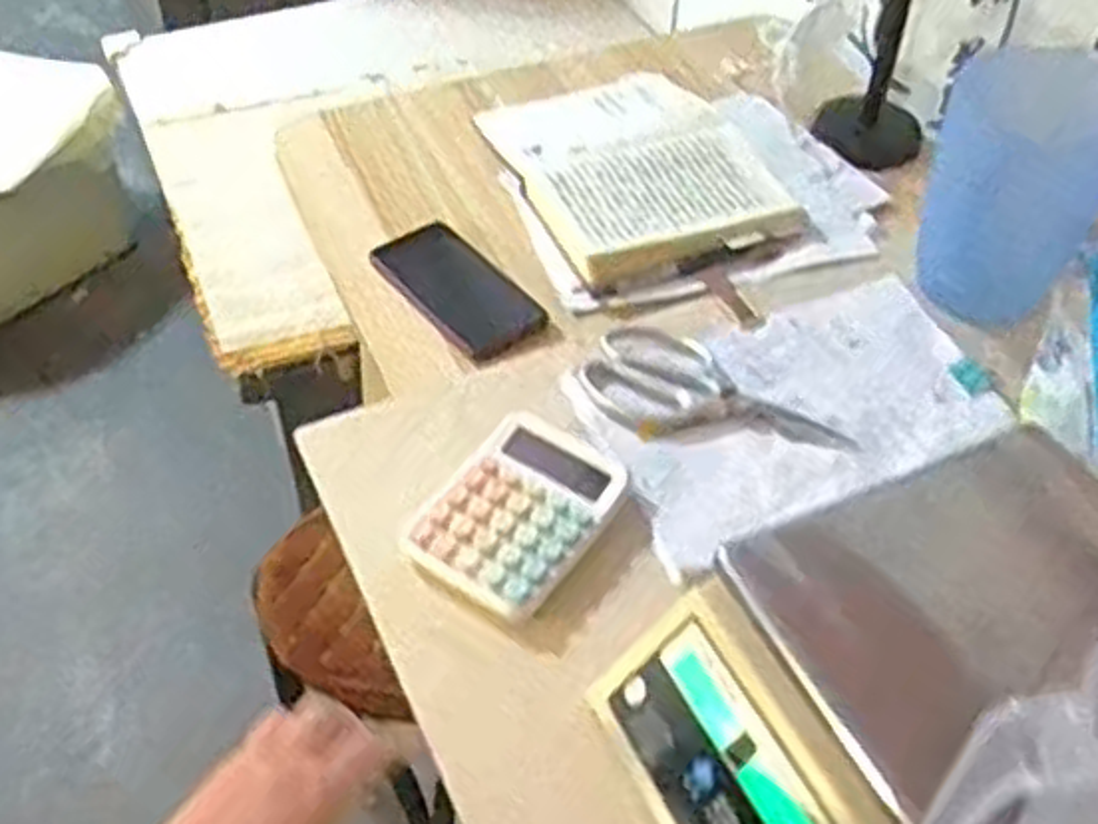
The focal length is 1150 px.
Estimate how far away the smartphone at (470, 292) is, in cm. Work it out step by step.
Opposite edges: (399, 236), (518, 345)
Real size across the view ≈ 13.3 cm
Size in pixels = √((518 − 399)² + (345 − 236)²) = 161 px
Depth = focal length × real size ÷ size in pixels = 1150 × 13.3 ÷ 161 = 95.0 cm
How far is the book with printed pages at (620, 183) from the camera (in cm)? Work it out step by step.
Opposite edges: (474, 120), (806, 222)
Real size across the view ≈ 31.7 cm
Size in pixels = √((806 − 474)² + (222 − 120)²) = 347 px
Depth = focal length × real size ÷ size in pixels = 1150 × 31.7 ÷ 347 = 105.1 cm
